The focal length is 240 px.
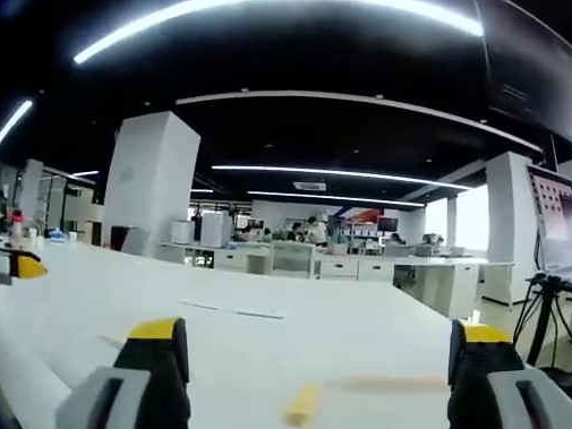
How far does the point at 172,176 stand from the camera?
3341 mm

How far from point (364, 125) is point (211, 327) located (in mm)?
3591

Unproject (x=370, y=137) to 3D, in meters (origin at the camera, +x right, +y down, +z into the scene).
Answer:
(1.386, -1.301, 3.669)

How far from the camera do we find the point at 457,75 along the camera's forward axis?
184.9 centimetres

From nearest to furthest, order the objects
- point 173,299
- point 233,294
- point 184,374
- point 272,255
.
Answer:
point 184,374, point 173,299, point 233,294, point 272,255

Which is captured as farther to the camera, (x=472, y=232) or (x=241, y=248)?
(x=472, y=232)

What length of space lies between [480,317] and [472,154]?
295.8 centimetres

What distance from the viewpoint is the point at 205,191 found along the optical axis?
230.85 inches

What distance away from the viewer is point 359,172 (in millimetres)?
5147

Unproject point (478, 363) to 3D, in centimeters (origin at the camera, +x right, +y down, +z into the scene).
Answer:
(6.5, 5.3, 5.1)

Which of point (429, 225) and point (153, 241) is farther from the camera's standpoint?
point (429, 225)

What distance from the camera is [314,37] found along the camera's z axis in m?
1.900

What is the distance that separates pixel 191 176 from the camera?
393.1 centimetres

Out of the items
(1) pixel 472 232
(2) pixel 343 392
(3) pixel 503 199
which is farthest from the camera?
(1) pixel 472 232

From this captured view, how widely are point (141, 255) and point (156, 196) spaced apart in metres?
1.381

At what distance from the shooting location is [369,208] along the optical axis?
519.2cm

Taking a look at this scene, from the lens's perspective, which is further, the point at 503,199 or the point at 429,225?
the point at 429,225

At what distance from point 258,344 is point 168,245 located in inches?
110.37

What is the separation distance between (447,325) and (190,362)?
574mm

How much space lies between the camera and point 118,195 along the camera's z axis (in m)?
2.967

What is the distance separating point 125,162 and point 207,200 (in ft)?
9.420

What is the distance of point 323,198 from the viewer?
5.427m

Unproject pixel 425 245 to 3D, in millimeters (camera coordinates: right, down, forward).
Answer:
(2710, 596, 4095)
